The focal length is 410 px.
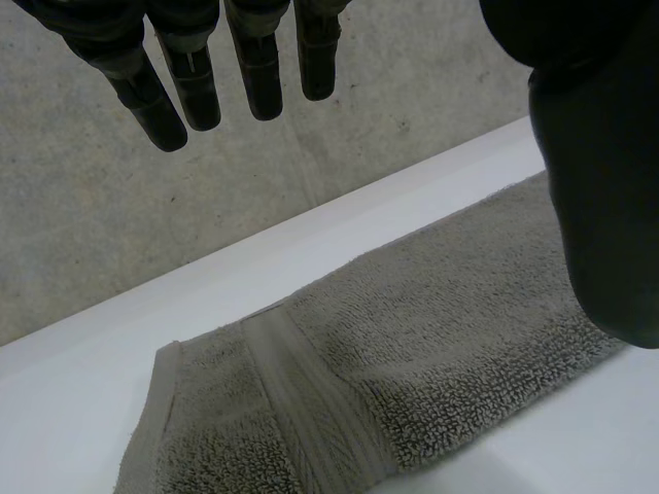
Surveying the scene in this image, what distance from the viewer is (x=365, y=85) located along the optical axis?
694 mm

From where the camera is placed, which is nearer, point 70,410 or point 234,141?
point 70,410

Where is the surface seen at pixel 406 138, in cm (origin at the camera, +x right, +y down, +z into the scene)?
(13.9, -20.6, 74.2)

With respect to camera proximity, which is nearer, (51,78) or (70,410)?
(70,410)

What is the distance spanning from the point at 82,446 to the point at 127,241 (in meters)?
0.37

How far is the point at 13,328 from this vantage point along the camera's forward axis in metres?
0.56

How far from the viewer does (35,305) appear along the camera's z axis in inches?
22.11

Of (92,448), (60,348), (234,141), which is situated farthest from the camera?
(234,141)

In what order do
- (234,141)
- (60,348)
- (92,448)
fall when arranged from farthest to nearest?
1. (234,141)
2. (60,348)
3. (92,448)

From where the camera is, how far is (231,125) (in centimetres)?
62.1

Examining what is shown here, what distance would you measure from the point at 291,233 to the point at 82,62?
359 mm

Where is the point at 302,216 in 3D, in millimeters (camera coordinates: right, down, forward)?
(-46, -55, 663)

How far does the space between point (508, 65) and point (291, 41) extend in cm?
45.2

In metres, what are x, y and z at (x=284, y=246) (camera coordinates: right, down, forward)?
(-0.062, -0.005, 0.545)

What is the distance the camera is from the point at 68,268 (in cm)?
56.9

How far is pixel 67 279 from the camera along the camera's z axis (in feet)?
1.88

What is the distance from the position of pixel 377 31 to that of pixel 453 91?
0.19 meters

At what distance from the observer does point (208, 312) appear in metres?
0.42

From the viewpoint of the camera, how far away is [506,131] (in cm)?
75.5

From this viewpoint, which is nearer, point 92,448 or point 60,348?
point 92,448

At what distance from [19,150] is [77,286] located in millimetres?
195

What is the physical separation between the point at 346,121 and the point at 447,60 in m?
0.24

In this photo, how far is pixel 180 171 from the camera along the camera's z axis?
0.60 metres
